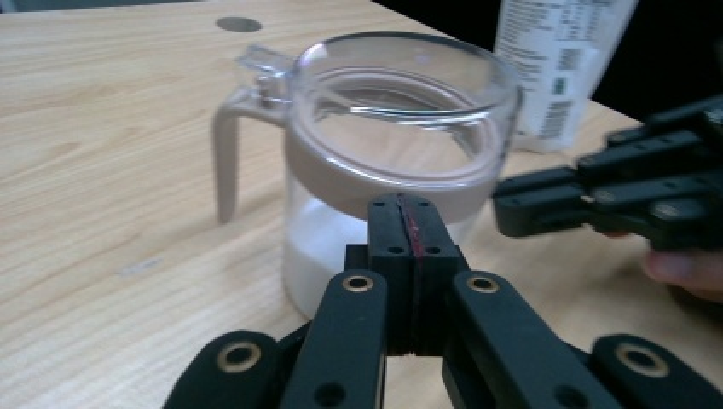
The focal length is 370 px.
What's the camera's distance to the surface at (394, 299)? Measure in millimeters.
80 millimeters

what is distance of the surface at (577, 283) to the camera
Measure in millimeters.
214 millimeters

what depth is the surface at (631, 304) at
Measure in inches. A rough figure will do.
8 inches

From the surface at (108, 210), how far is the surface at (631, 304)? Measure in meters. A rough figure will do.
0.29 meters

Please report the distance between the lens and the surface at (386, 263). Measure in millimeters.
79 millimeters

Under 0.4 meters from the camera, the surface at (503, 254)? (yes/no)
Yes

